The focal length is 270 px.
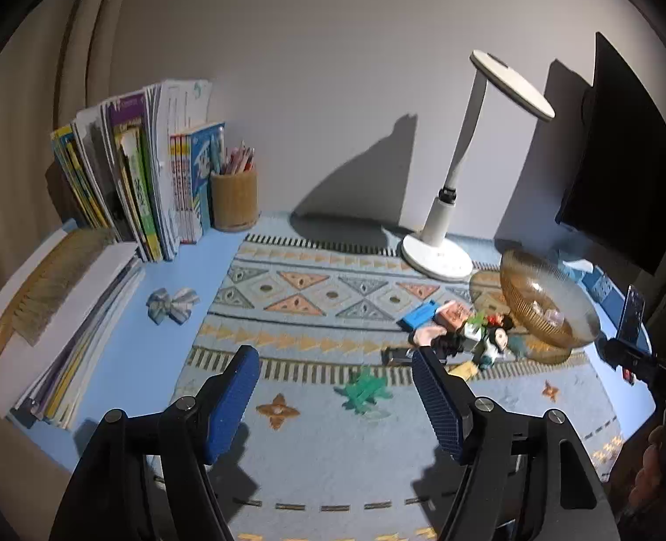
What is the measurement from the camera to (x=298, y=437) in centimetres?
22.6

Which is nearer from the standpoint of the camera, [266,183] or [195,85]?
[195,85]

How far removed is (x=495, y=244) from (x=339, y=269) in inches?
17.64

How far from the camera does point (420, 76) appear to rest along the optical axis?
402 millimetres

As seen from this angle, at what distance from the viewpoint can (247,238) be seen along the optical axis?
0.491 m

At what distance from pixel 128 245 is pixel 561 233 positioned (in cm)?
102.2

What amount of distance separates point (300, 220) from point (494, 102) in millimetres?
502

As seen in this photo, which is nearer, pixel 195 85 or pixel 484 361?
pixel 484 361

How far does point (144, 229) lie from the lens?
356 mm

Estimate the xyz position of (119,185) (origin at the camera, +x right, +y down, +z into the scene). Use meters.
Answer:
(-0.321, -0.132, 0.299)

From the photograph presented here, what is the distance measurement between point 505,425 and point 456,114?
565mm

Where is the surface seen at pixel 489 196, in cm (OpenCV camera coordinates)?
(36.7, -17.8, 54.5)

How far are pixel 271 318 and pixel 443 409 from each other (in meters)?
0.298

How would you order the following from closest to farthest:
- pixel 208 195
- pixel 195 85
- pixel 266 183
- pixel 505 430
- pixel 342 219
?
pixel 505 430, pixel 195 85, pixel 208 195, pixel 266 183, pixel 342 219

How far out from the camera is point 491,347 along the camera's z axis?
0.321 m

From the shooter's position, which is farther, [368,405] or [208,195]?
[208,195]

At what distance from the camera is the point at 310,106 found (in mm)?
446

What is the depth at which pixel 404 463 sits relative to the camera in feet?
0.698

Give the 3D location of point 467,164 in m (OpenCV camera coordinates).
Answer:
(0.290, -0.233, 0.504)

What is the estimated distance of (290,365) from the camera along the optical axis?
0.295 metres

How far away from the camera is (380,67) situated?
1.302 feet

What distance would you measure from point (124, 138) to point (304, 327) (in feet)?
1.234

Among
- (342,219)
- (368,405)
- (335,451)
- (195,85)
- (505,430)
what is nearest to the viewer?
(505,430)
